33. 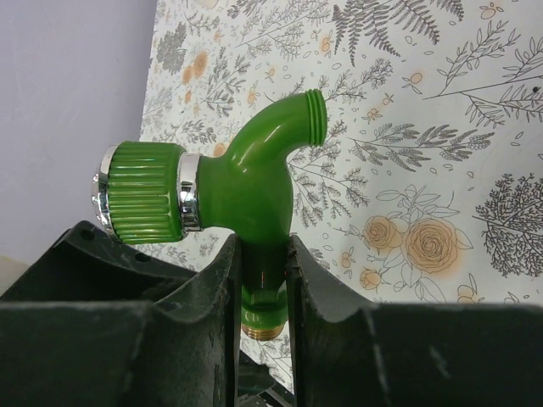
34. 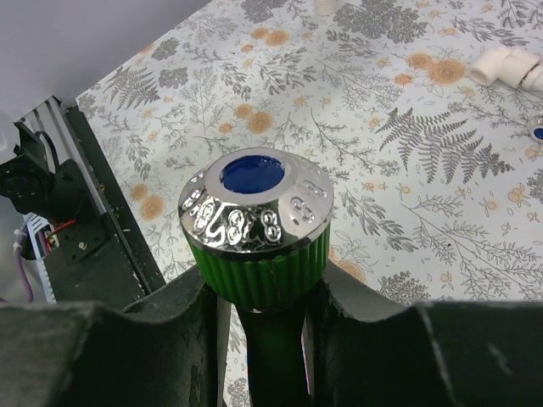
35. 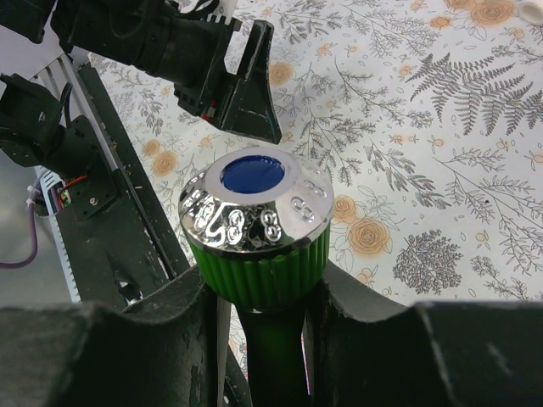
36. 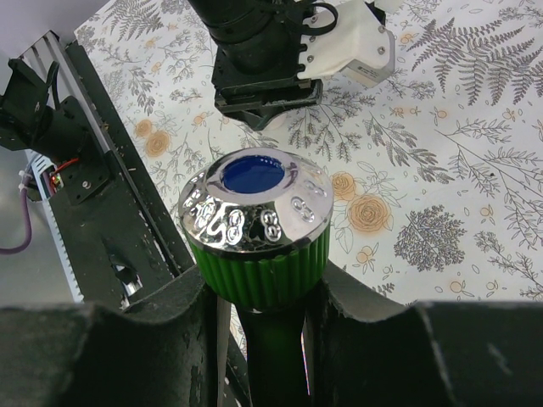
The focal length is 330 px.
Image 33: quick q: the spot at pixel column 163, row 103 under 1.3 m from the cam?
yes

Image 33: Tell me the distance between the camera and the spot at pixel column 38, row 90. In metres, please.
0.606 m

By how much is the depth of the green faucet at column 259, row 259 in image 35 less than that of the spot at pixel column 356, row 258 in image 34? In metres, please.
0.296 m

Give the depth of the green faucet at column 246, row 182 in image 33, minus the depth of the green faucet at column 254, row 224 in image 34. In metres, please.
0.042 m

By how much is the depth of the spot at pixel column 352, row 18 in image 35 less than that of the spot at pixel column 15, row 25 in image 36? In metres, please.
0.149 m

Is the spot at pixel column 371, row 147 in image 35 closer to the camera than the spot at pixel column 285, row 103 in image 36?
no

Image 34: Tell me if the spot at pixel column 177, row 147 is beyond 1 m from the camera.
no

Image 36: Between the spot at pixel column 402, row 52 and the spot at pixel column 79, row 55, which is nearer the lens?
the spot at pixel column 402, row 52

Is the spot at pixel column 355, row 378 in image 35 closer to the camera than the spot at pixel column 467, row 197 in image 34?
yes

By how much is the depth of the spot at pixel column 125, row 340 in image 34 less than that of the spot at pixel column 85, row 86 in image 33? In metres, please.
0.609 m

